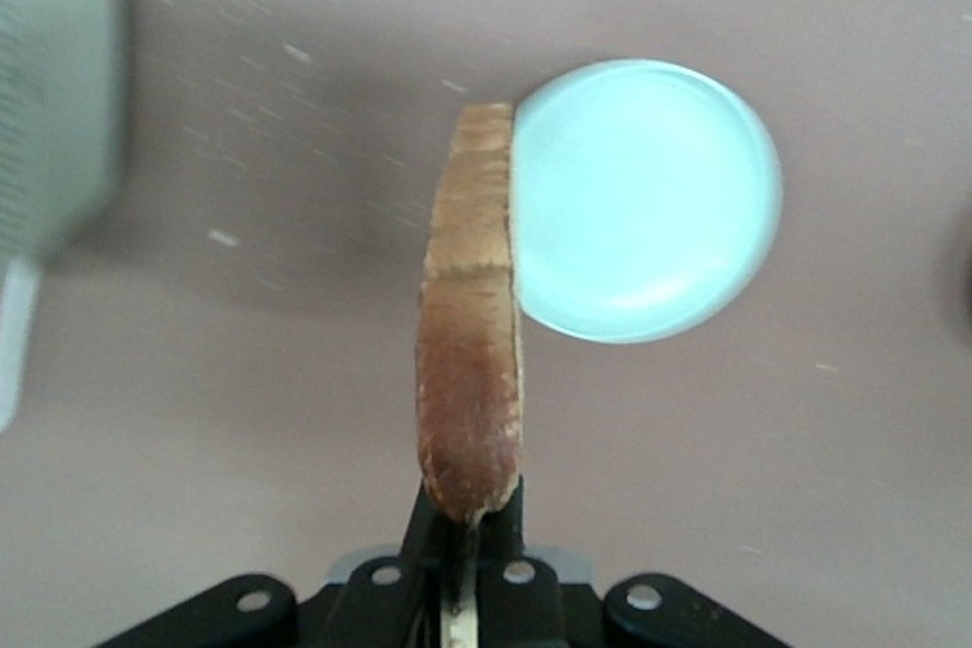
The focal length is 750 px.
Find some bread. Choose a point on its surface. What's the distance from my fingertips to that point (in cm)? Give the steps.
Where the fingertips would meet: pixel (470, 514), depth ≈ 16.4 cm
Bread: pixel (469, 386), depth ≈ 12.7 cm
Forward = object depth - fingertip depth = 12.7 - 16.4 = -3.7 cm
Right of the fingertips ≈ 0.2 cm
Down from the fingertips ≈ -3.6 cm
Straight-line distance = √(forward² + right² + down²) = √((-3.7)² + 0.2² + (-3.6)²) = 5.2 cm
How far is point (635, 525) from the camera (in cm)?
63.7
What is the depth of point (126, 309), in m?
0.51
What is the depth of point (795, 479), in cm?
63.7
